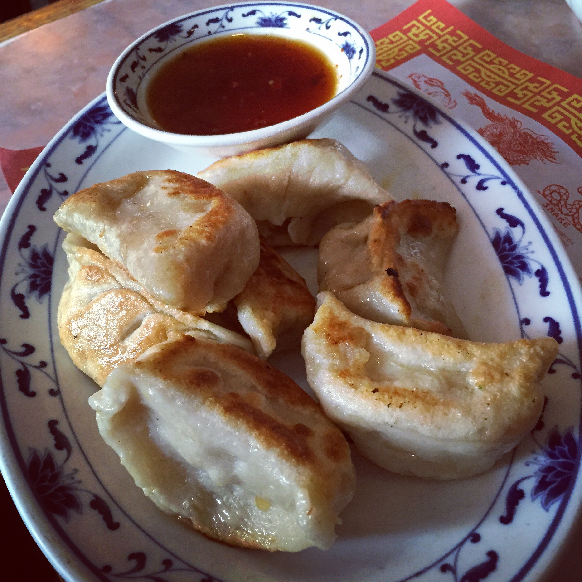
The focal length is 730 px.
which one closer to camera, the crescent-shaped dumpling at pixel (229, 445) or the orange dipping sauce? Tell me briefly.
That would be the crescent-shaped dumpling.
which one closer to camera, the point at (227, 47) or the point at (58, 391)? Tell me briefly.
That would be the point at (58, 391).
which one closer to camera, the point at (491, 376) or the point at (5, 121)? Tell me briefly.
That would be the point at (491, 376).
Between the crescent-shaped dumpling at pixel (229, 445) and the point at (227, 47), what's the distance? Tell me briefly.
Around 7.2 in, point to point.
